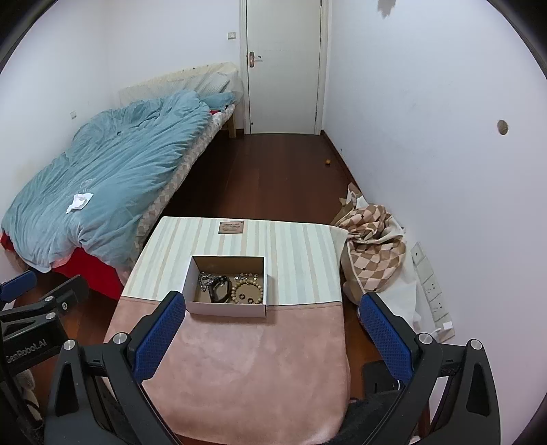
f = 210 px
Question: Pixel (354, 201) is how far from the camera? Answer in a sentence.
Answer: By my estimate, pixel (354, 201) is 42.4 inches from the camera.

Question: distance from camera to pixel (350, 62)? Answer in a sentence.
Answer: Along the camera's viewing axis, pixel (350, 62) is 46.5 inches out.

Question: Please estimate how far pixel (354, 201) lies from pixel (121, 163). Answer in a sentence.
Answer: The estimated distance from pixel (121, 163) to pixel (354, 201) is 46.5 inches.

Question: Which one is farther, camera-wise: pixel (415, 321) or pixel (290, 53)? Answer in a sentence.
Answer: Comparing pixel (415, 321) with pixel (290, 53), the object at greater depth is pixel (290, 53).

Question: Measure how far pixel (415, 321) and pixel (350, 62) are from each other. Answer in a sentence.
Answer: A straight line from pixel (415, 321) to pixel (350, 62) would be 70.1 inches long.

Question: Pixel (121, 163) or pixel (206, 117): which one is nearer the camera? Answer in a sentence.
Answer: Measured from the camera, the closer of pixel (121, 163) and pixel (206, 117) is pixel (121, 163).

Question: How much distance separates the camera from pixel (448, 183)? Answer in a sentence.
Answer: The distance between the lens and pixel (448, 183) is 21.6 inches.

